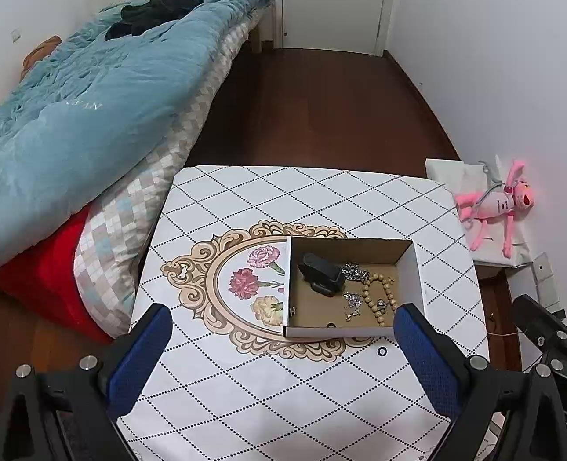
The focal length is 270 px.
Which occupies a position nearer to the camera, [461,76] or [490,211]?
[490,211]

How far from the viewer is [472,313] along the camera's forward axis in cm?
35.2

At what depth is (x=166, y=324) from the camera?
103 millimetres

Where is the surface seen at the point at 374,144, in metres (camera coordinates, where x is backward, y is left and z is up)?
(-1.228, -0.447, 0.421)

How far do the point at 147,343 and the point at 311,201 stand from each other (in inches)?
16.06

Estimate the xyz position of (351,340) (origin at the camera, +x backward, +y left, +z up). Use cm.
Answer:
(-34.4, -9.5, -15.3)

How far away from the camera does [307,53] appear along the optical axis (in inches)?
72.30

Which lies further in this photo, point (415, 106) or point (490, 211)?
point (415, 106)

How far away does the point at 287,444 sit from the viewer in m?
0.27

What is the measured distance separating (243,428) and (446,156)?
1.43 metres

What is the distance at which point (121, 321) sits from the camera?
38.8cm

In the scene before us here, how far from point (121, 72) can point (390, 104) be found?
1491mm

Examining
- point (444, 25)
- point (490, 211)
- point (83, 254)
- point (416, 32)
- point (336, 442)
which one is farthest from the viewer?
point (416, 32)

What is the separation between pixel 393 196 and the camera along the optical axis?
0.48m

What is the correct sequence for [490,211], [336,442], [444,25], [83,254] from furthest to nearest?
[444,25], [490,211], [83,254], [336,442]

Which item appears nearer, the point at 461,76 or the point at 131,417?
the point at 131,417

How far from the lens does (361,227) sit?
44.2 centimetres

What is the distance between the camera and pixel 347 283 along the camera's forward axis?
0.39 m

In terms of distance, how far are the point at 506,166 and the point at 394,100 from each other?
94.0 cm

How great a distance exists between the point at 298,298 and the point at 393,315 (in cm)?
14.4

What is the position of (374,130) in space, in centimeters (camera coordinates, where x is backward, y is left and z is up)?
(-128.5, -47.5, 51.8)

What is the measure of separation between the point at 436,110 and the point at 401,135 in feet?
0.98

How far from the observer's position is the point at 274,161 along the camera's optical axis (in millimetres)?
1156
